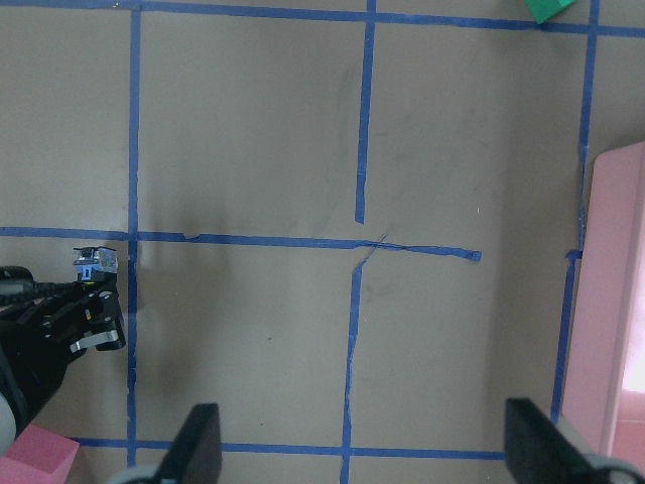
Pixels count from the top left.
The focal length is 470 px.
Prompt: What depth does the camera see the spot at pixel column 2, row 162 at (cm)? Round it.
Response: 50

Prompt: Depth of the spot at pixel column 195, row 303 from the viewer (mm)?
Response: 512

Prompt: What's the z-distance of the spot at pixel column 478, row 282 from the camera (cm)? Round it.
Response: 51

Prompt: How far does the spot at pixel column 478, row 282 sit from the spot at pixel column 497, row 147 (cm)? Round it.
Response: 15

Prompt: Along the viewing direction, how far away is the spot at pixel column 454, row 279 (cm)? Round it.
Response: 51

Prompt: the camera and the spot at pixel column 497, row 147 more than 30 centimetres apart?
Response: yep

